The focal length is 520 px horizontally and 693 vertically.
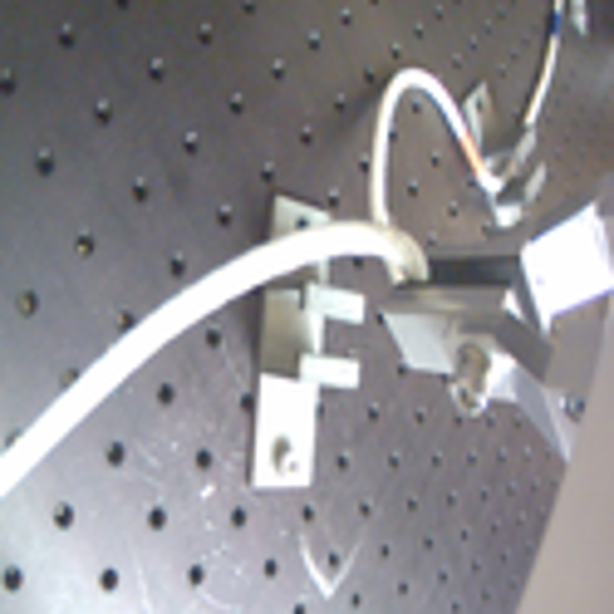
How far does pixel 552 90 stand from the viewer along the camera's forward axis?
0.373 metres

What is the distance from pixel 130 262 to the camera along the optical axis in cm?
17.2

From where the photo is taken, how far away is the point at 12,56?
146 mm

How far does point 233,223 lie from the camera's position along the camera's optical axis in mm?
198

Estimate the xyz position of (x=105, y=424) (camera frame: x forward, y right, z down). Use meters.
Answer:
(0.166, -0.069, 0.030)

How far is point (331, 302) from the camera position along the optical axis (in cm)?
18.9

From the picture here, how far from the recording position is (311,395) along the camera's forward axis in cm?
21.7

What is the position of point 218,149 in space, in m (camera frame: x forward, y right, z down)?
(0.194, -0.034, -0.046)

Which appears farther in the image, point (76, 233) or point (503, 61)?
point (503, 61)

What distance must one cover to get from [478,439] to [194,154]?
0.690 feet

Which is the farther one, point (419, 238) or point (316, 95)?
point (419, 238)

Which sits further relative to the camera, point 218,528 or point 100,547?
point 218,528

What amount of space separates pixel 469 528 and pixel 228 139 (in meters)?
0.220

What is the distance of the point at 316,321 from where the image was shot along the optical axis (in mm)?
219

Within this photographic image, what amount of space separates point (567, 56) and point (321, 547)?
37.5 centimetres

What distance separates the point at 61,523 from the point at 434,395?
19.1cm

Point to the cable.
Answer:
(139, 341)

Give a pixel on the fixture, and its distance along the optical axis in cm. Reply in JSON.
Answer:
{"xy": [311, 361], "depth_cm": 18.5}

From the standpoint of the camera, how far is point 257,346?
20.4 centimetres
